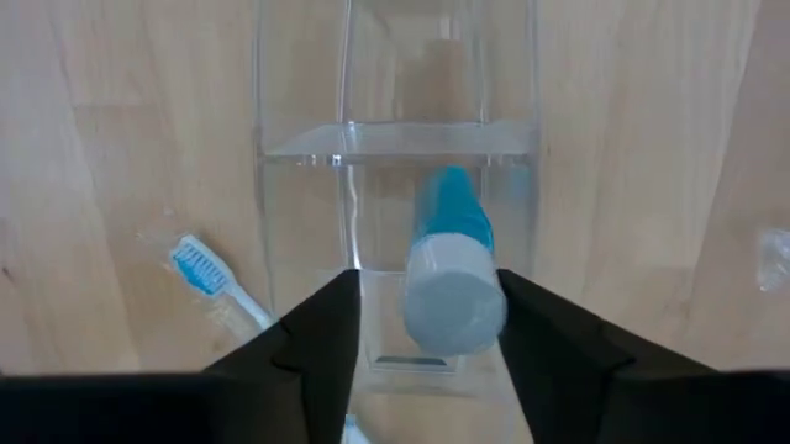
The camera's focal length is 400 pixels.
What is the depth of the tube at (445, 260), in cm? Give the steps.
Actual span ≈ 2.0 cm
Edges: (407, 260), (493, 260)
Apparent span = 493 − 407 = 86 px
Depth = focal length × actual span ÷ apparent span = 400 × 2.0 ÷ 86 = 9.3 cm
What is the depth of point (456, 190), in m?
0.142
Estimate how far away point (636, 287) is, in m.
0.181
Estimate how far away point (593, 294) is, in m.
0.184
